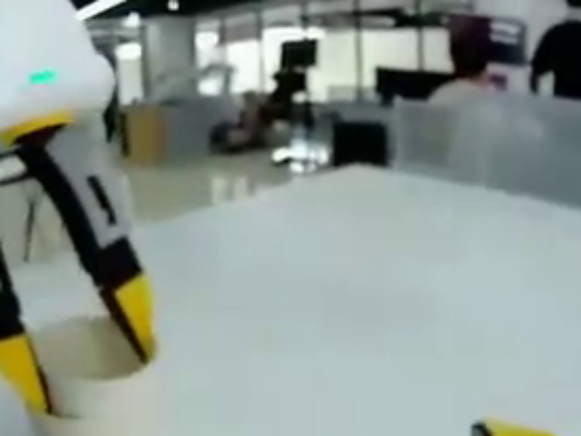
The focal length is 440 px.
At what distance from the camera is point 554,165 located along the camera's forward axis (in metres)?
1.011

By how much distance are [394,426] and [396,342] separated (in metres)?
0.127

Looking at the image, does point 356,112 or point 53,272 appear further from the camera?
point 356,112

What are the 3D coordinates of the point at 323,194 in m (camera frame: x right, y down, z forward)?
(0.075, -0.052, 1.010)

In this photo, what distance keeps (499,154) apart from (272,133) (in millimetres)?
5137

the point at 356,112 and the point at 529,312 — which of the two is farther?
the point at 356,112

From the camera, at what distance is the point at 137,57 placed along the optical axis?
550.1 centimetres

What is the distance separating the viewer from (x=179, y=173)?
502.9 cm

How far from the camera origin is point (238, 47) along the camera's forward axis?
5.797 meters

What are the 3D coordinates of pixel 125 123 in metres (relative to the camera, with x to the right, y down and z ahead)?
(-2.153, -1.280, 5.546)

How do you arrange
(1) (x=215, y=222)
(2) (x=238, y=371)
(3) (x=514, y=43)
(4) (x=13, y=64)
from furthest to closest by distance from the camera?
(3) (x=514, y=43)
(1) (x=215, y=222)
(2) (x=238, y=371)
(4) (x=13, y=64)

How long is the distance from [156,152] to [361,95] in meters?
2.760

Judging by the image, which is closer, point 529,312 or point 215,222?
point 529,312

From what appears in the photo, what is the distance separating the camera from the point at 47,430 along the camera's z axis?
180mm

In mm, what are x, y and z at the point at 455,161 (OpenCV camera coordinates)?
(464, -157, 1182)

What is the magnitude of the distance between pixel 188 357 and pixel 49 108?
335mm

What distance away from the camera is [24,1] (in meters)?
0.117

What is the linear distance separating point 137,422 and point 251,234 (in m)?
0.566

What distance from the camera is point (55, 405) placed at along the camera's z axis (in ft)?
0.587

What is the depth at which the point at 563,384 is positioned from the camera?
0.354m

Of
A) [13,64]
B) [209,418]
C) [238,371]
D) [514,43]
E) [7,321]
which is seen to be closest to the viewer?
[13,64]

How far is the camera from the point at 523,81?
2787mm

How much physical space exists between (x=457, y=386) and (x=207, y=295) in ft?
1.021
